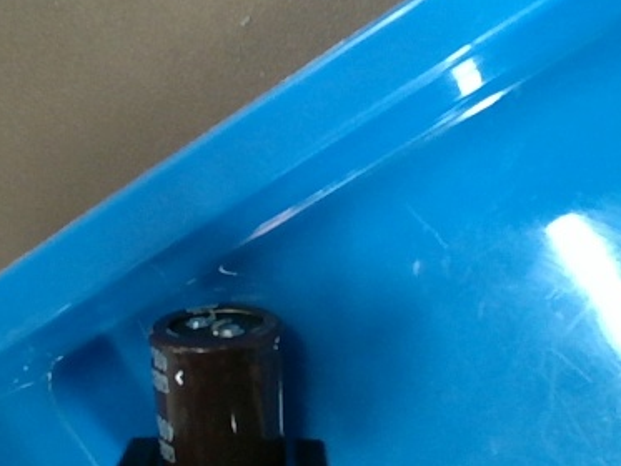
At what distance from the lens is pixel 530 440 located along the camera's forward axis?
0.156 meters

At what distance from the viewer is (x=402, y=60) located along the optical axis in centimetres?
11.3

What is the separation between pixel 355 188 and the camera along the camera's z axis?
14.7cm

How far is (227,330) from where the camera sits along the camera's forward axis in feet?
0.446

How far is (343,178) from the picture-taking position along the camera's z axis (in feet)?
0.479

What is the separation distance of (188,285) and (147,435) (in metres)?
0.042

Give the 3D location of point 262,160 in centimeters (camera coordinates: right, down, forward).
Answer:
(-0.9, -1.3, 11.8)

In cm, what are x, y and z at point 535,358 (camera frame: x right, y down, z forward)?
(5.2, 2.9, 15.2)

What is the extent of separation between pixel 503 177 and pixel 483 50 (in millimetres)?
39

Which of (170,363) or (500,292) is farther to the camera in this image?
(500,292)

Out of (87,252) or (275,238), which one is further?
(275,238)

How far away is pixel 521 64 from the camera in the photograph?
13.8cm

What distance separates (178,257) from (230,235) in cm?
1.3

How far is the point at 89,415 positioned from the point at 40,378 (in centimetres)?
1.6

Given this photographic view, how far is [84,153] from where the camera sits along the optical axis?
154 millimetres

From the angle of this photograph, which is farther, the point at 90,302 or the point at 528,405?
the point at 528,405

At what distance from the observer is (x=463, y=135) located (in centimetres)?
14.3
